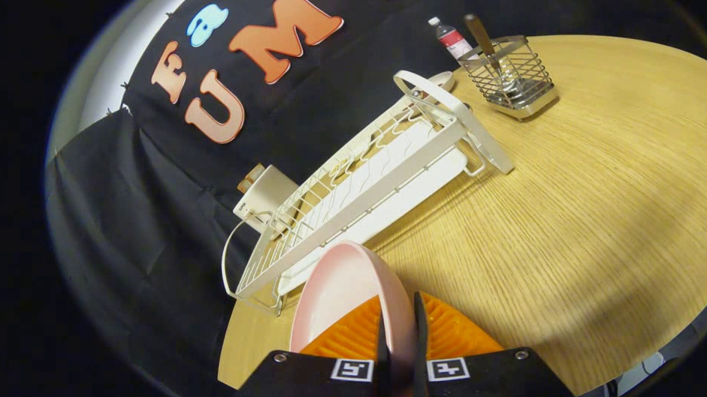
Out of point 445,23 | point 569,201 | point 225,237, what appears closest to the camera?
point 569,201

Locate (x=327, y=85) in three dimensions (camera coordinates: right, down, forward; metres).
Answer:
(-0.101, -0.418, 0.727)

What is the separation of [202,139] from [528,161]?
1132 mm

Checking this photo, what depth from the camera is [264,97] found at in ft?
2.543

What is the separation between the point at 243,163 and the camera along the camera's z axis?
0.961 metres

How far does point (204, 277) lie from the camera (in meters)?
0.826

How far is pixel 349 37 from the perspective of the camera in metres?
0.613

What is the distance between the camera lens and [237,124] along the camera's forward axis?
854 millimetres

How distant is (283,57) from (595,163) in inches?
34.33

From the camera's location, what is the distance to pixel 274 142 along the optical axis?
0.883 m

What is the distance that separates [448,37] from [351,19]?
33.7 centimetres

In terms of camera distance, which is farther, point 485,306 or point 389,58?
point 389,58

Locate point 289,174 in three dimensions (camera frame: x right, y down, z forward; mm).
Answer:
(-259, -108, 963)

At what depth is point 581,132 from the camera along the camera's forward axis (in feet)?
0.523

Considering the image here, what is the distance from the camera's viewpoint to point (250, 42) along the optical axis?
64.1 cm

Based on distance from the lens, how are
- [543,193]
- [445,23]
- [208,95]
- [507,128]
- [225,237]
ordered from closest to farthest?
[543,193]
[507,128]
[445,23]
[208,95]
[225,237]

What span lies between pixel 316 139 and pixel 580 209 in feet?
2.712

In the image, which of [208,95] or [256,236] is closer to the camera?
[208,95]

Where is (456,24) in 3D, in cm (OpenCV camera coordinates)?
(28.2, -62.2, 52.2)

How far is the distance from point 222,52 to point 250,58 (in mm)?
153

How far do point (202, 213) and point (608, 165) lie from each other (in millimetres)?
1215

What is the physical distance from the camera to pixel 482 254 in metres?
0.180

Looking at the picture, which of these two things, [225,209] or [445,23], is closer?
[445,23]
